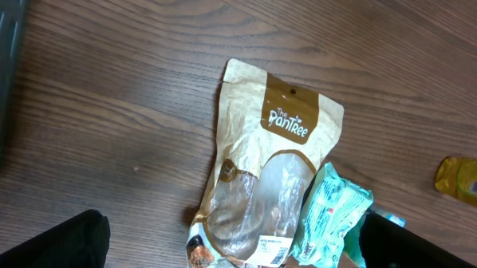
Input: Is it left or right that the teal packet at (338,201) needs to move in order to be horizontally centred in the image?
Output: left
Input: down or up in the image to bring the gripper closer to the white printed label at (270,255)?
Output: down
Input: In the direction the gripper is pointing, would moving 90 millimeters leave the fingertips short of the white printed label?
Output: yes
Input: Which horizontal direction, as seen in the wrist camera image, should the brown pouch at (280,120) be moved so it's aligned with the gripper?
Output: left
Input: To reach the white printed label, which vertical direction in the picture must the teal packet travel?
Output: down
